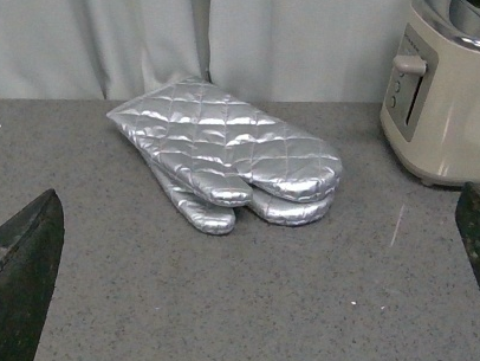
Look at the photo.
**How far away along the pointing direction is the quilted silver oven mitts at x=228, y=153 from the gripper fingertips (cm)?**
35.9 cm

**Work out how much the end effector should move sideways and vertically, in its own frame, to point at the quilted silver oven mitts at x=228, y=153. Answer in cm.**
right by 1.1 cm, down by 23.8 cm

